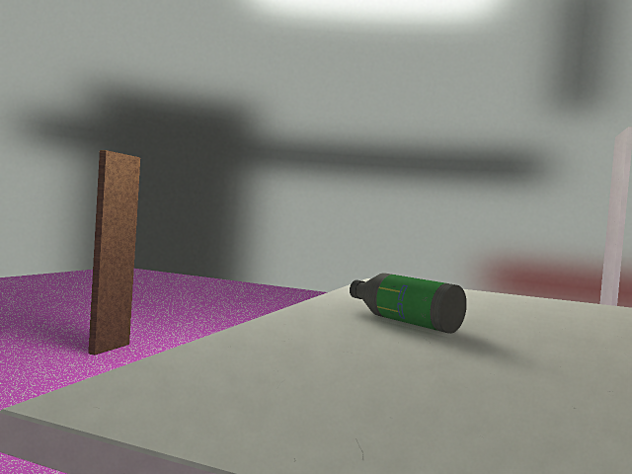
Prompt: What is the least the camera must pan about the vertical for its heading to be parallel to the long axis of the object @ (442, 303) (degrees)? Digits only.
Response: 43

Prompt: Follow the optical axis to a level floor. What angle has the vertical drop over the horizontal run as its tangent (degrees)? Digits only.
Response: 2

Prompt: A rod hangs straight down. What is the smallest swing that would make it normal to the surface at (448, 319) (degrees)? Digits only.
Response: 90

